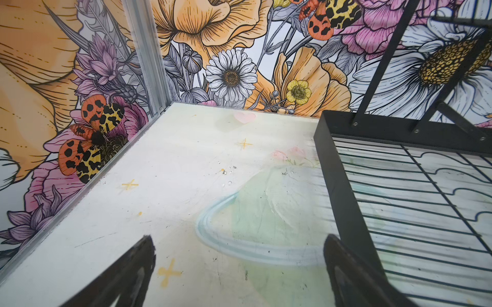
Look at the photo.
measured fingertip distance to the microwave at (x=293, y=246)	No microwave visible.
